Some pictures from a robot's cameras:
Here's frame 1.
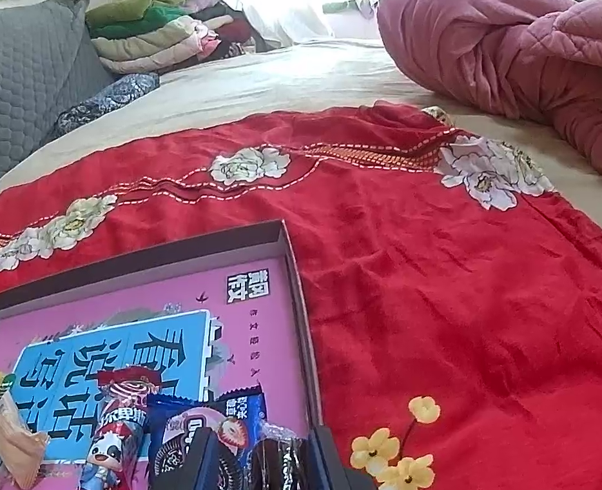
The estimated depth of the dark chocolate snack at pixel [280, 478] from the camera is 11.9 cm.
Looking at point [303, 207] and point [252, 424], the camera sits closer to point [252, 424].
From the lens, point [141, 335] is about 25.3 cm away.
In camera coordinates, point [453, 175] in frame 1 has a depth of 38.1 cm.
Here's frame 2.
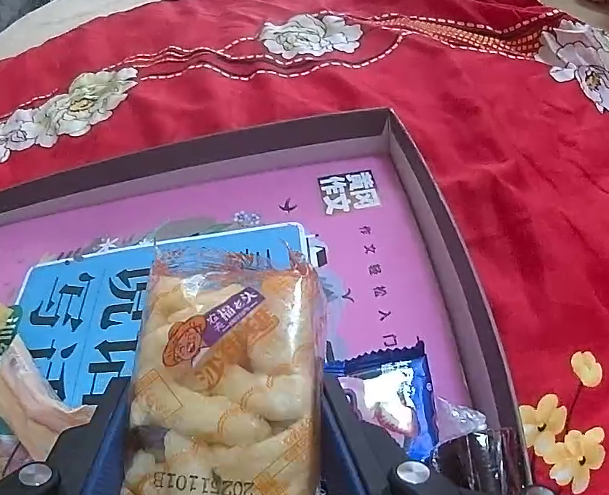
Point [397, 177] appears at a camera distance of 24.7 cm.
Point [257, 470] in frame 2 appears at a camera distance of 8.8 cm.
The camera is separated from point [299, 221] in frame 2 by 23.6 cm.
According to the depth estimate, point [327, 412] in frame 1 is 18.6 cm from the camera.
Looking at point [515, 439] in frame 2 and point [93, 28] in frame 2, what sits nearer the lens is point [515, 439] in frame 2.
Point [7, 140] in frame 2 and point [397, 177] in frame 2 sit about 36.4 cm from each other.
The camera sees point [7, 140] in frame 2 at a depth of 36.1 cm.
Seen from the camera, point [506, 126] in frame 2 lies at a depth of 25.8 cm.
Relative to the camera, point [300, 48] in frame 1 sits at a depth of 145.2 cm.
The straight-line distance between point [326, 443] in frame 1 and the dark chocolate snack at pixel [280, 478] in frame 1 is 3.3 cm.
